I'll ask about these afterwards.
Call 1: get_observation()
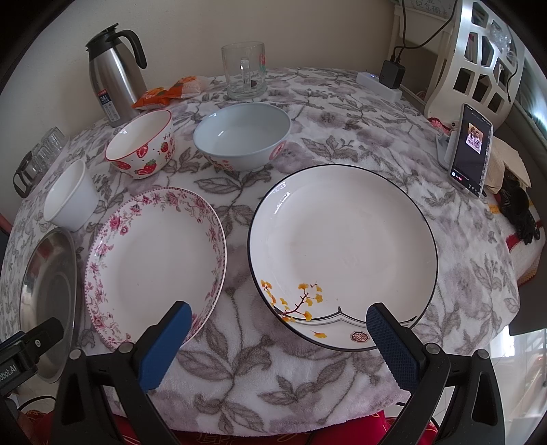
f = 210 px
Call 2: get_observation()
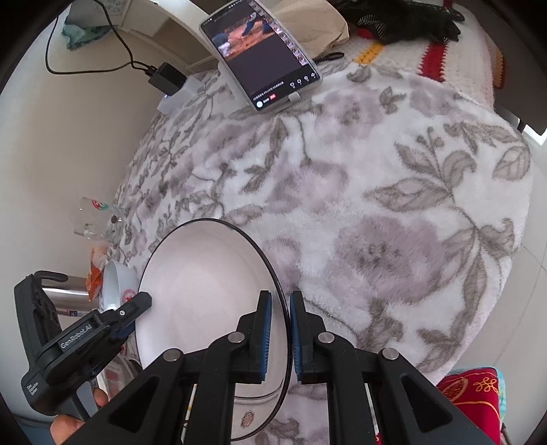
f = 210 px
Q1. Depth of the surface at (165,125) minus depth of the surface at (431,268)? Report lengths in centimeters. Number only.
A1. 24.4

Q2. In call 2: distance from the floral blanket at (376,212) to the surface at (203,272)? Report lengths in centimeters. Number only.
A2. 14.2

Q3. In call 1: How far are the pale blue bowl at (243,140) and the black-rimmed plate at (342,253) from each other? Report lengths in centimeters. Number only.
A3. 17.9

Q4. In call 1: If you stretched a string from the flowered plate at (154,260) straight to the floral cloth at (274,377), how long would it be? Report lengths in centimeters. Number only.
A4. 16.4

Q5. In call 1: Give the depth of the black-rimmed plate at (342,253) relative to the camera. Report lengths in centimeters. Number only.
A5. 19.6

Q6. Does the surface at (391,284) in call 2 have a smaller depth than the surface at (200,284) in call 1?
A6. yep

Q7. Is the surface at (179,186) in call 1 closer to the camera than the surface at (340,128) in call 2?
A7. nope

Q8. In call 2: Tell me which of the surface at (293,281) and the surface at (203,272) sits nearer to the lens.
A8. surface at (293,281)

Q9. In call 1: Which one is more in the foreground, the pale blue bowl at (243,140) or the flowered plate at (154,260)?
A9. flowered plate

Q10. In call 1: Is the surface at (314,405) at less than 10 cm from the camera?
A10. nope

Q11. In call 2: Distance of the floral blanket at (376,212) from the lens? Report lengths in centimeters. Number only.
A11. 12.4

